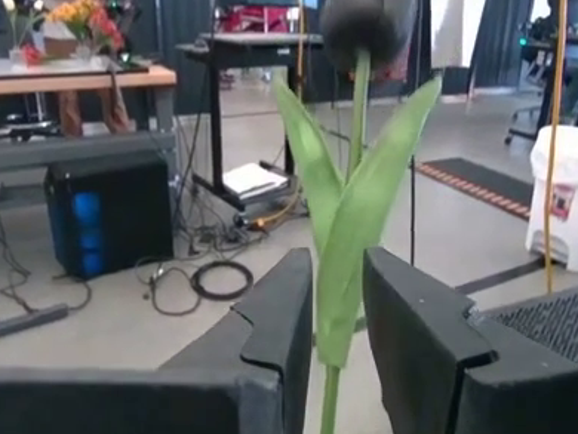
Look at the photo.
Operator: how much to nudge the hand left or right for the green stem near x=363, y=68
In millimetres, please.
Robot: 16 millimetres to the right
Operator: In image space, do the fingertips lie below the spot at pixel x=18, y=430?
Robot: no
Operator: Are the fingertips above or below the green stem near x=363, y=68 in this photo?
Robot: below
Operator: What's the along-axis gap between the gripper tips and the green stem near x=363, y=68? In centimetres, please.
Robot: 9.0 centimetres
